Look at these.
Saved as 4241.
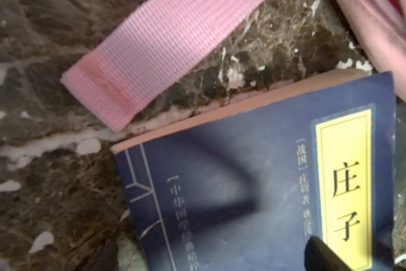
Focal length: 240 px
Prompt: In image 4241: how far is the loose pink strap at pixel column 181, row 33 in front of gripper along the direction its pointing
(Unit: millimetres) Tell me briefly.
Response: Approximately 25 millimetres.

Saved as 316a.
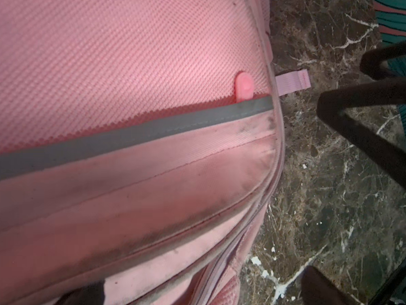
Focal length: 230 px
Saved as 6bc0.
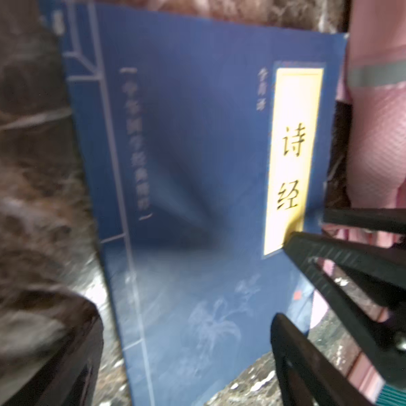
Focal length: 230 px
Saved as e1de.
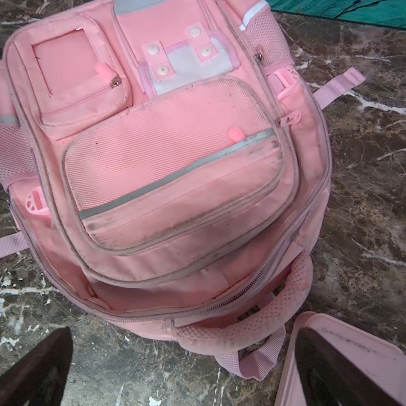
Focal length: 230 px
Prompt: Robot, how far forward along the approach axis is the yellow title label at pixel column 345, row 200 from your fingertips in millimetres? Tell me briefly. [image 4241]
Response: Roughly 29 millimetres ahead of the tips.

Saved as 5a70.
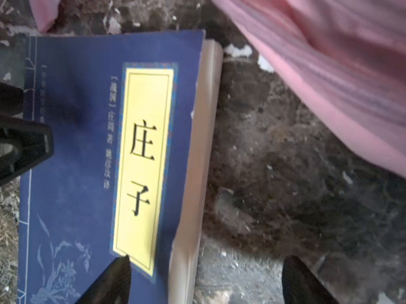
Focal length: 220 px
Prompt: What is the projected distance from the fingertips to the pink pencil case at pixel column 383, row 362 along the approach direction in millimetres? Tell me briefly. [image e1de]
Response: It's 53 millimetres.

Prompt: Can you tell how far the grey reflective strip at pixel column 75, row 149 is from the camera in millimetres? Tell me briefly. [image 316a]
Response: That's 95 millimetres.

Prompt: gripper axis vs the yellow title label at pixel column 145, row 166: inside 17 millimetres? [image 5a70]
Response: No.

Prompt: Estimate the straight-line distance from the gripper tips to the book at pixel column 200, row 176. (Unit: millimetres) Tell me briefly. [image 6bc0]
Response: It's 59 millimetres.

